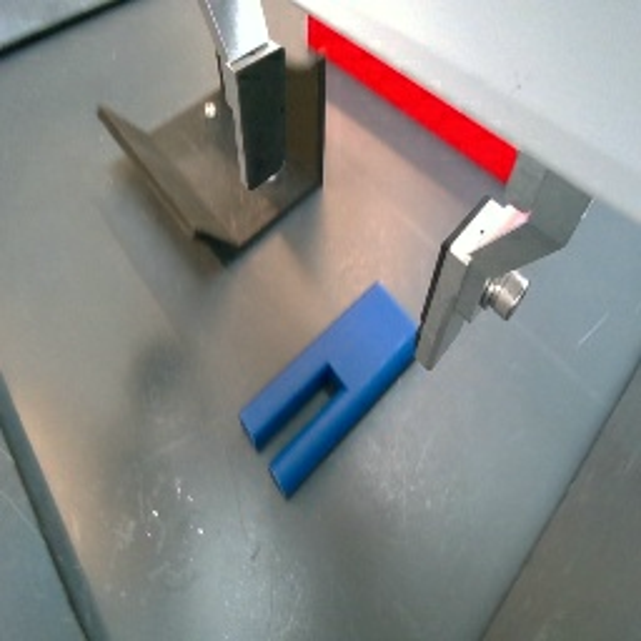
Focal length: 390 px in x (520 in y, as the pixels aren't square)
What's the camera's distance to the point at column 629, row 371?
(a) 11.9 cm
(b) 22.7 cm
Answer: (b)
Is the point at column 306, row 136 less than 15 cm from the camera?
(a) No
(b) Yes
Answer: (a)
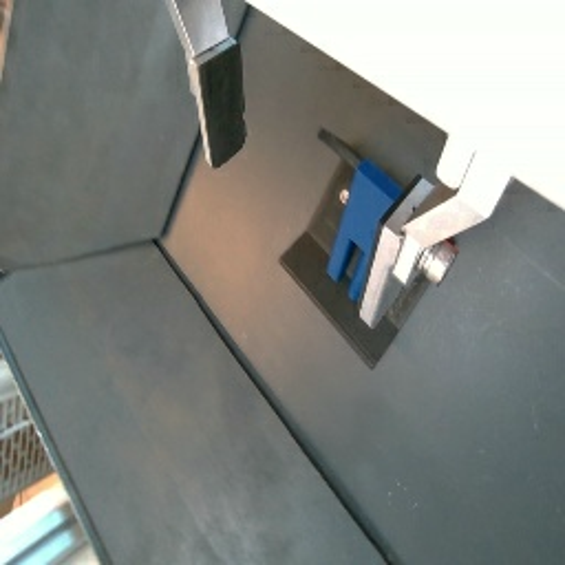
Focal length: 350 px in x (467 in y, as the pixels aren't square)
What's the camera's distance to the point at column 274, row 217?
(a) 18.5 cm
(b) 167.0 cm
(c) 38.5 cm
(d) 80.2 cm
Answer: (c)
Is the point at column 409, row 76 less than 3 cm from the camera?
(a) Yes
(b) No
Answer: (b)
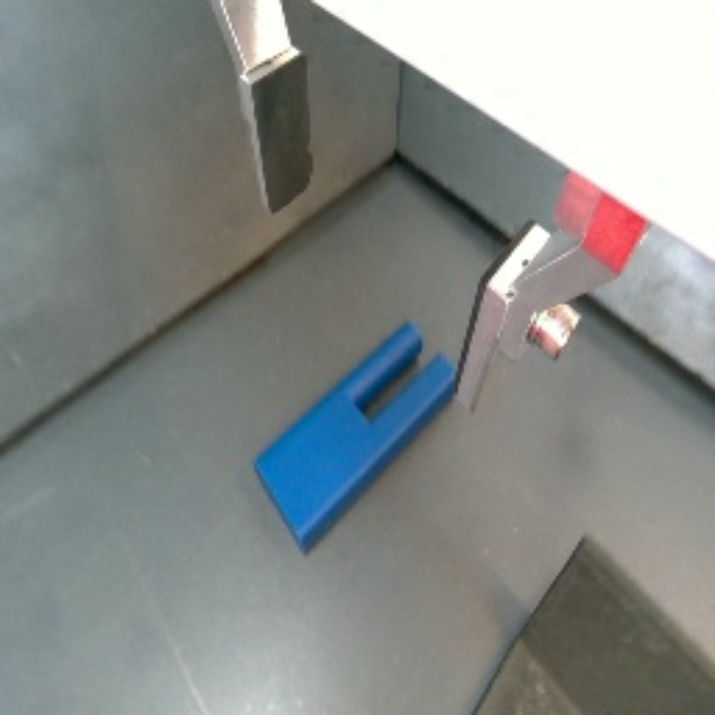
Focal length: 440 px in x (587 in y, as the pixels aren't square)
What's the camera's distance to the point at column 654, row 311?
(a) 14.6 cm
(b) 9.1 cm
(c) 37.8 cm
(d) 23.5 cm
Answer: (d)
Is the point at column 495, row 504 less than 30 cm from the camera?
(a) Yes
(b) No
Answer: (a)
